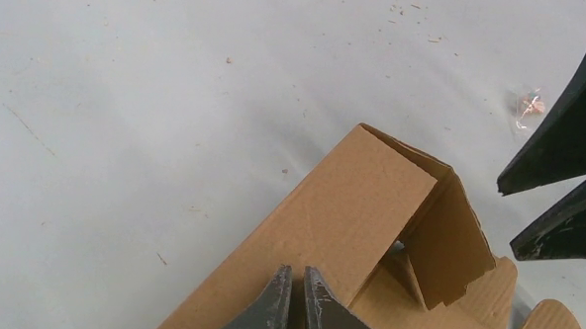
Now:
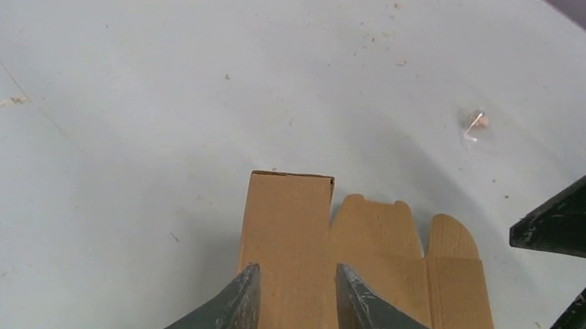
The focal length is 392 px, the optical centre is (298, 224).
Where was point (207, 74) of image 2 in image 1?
[205, 59]
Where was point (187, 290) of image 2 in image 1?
hidden
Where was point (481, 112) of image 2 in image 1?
[536, 95]
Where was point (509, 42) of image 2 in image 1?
[563, 11]
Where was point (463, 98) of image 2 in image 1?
[512, 79]
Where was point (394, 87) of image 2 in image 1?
[428, 68]
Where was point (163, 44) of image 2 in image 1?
[154, 25]
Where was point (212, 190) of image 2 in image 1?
[210, 199]
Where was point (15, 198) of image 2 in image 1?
out of view
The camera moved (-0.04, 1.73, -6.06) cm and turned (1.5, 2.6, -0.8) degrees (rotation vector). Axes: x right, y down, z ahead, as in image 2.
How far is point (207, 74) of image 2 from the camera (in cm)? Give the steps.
Match in image 1: (205, 59)
Lens distortion: small
With the camera's turn undone = (205, 59) rotated by (-1.5, -2.6, 0.8) degrees = (189, 68)
Disparity in x = 189 - 207 = -18 px
Pixels from centre = 189 - 298 = -109 px
Depth = (focal length · move right - pixels from centre · move ahead) / disparity = (392 · (-0.04) - (-109) · (-6.06)) / (-18) = (-15.68 - 660.54) / (-18) = -676.22 / (-18) = 37.6 cm
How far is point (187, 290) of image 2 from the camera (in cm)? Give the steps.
Match in image 1: hidden, so can't triangulate
Depth ≈ 27.8 cm
